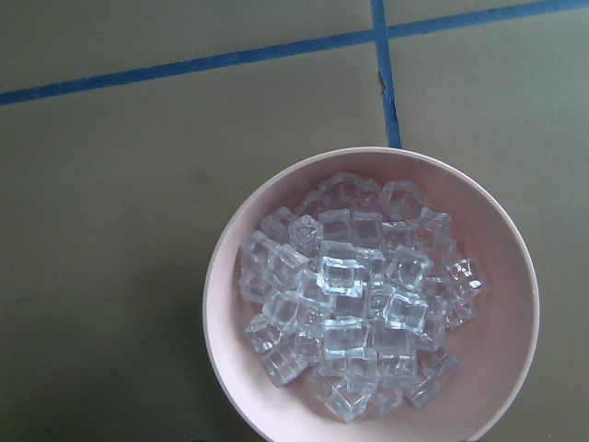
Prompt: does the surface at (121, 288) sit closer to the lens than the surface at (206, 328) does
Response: No.

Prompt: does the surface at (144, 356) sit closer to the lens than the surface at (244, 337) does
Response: No.

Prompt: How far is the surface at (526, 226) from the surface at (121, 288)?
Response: Just about 34.3 cm.

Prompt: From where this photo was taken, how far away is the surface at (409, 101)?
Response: 34.5 cm.

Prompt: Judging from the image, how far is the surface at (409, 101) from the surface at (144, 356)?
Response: About 31.0 cm.

